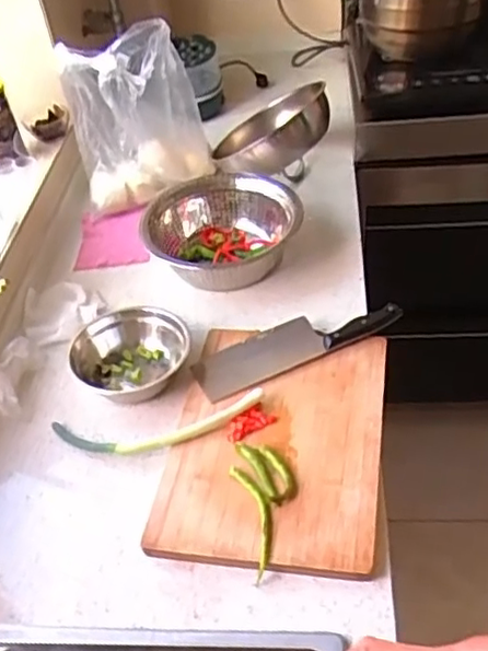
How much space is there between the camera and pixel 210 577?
73.7 centimetres

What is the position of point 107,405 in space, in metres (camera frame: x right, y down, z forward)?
(-0.182, 0.107, 0.922)

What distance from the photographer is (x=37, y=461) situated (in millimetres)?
893

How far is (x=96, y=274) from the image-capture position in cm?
114.0

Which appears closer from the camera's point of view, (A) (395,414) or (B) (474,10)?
(B) (474,10)

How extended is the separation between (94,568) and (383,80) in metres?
0.99

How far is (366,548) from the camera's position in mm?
722

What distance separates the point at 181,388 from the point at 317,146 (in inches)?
25.64

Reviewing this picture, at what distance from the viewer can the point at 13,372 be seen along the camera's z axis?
0.96m

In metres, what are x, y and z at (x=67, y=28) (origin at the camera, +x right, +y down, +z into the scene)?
(-0.343, -0.576, 1.374)

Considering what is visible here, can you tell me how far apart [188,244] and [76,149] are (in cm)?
29.2

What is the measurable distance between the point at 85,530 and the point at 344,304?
19.04 inches

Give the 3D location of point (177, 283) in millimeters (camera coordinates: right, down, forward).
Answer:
(-108, -68, 1137)

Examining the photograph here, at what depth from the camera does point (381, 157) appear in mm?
1316

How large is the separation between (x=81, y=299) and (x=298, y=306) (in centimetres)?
33.8

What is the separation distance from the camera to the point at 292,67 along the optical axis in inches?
69.83

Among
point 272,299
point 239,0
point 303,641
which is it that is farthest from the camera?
point 239,0

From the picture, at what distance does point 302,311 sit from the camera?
100.5cm

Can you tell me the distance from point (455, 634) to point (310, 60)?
1390mm

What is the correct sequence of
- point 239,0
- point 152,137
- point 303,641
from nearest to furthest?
point 303,641 < point 152,137 < point 239,0

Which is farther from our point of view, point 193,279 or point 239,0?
point 239,0

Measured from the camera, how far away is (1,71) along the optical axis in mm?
1311
